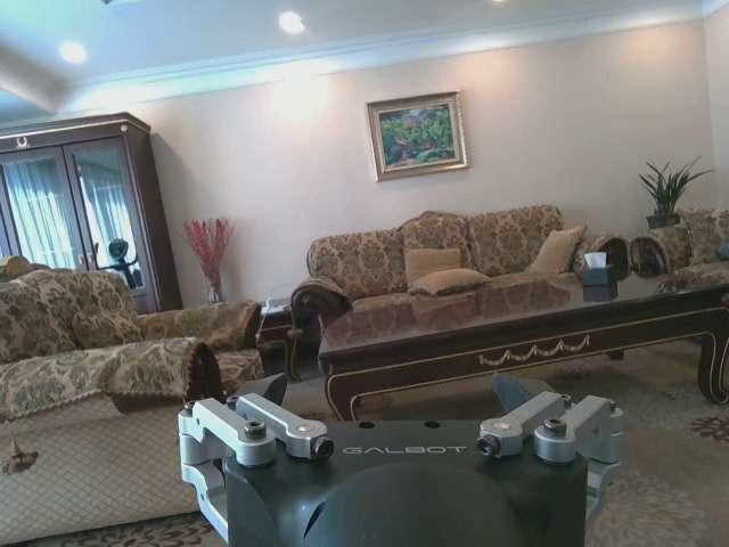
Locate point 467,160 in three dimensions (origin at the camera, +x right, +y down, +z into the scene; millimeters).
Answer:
(870, -1035, 3860)

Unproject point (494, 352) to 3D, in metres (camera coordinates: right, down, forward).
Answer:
(0.510, 0.287, 1.782)

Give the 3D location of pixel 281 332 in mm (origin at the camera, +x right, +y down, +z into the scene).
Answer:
(-573, 352, 3051)

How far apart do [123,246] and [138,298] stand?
1.394 ft

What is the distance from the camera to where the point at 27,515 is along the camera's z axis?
1.546m

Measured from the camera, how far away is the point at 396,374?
5.797ft

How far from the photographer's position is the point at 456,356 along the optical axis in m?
1.773

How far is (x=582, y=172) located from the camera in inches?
154.35

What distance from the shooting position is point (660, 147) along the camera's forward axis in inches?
155.04

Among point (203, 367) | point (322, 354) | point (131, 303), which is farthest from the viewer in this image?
point (131, 303)

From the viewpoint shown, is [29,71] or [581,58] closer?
[29,71]

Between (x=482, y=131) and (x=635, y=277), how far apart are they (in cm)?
207.6

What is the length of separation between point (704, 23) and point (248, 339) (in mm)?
4624

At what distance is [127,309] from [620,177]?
3983mm

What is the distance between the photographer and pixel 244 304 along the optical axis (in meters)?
2.455

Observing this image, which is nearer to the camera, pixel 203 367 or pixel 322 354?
pixel 203 367

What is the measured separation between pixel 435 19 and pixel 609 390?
10.045 feet

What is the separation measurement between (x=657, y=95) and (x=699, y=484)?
3.718 meters

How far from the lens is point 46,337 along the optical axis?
65.33 inches

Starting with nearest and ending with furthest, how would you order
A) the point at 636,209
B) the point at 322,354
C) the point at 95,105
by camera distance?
the point at 322,354 < the point at 95,105 < the point at 636,209

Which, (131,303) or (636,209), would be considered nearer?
(131,303)

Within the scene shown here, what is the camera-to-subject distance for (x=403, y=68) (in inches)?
148.88

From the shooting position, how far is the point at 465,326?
5.819 ft
